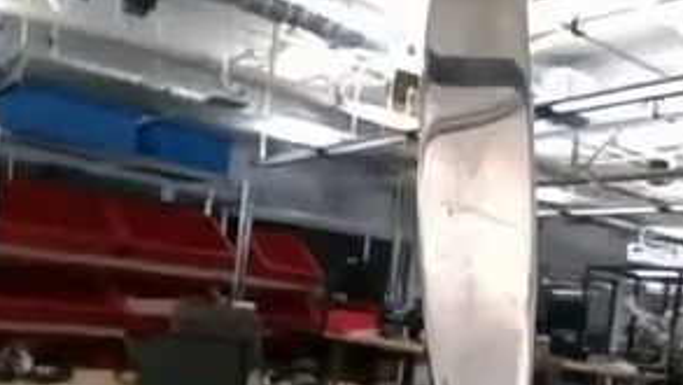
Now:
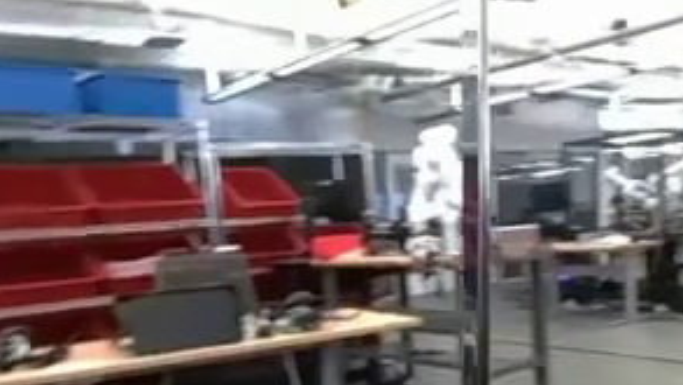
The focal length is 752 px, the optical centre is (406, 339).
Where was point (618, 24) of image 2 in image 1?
[657, 164]
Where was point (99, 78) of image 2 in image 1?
[157, 124]
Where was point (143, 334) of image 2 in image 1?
[148, 372]
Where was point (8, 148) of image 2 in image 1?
[57, 172]
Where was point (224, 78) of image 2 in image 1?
[274, 146]
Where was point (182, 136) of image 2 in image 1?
[224, 192]
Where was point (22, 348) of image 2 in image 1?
[26, 363]
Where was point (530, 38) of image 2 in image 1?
[571, 162]
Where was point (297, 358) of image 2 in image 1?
out of view
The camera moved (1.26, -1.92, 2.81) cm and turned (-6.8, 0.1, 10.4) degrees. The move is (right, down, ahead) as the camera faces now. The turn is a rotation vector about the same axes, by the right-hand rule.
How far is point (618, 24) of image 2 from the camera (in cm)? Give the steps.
Same point in image 1: (657, 164)
Lens distortion: small
Without the rotation = (657, 164) rotated by (6.8, -0.1, -10.4) degrees = (620, 23)
Shift in x = 620 - 618 = 2 px, too small to triangulate
Depth: about 536.8 cm
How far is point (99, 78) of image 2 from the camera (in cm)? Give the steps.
Same point in image 1: (157, 124)
Lens distortion: small
Without the rotation = (157, 124) rotated by (6.8, -0.1, -10.4) degrees = (102, 76)
Shift in x = 102 - 99 = 3 px, too small to triangulate
Depth: about 340.0 cm
